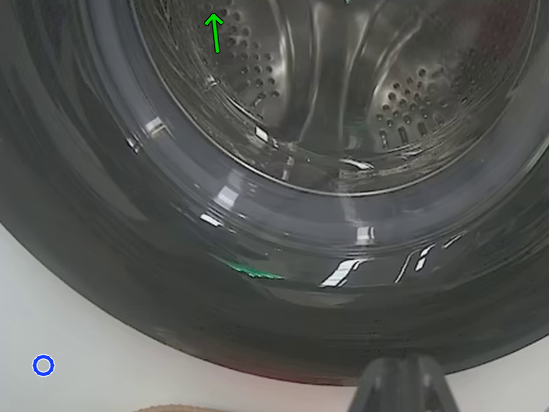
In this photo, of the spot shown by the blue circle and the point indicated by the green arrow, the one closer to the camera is the point indicated by the green arrow.
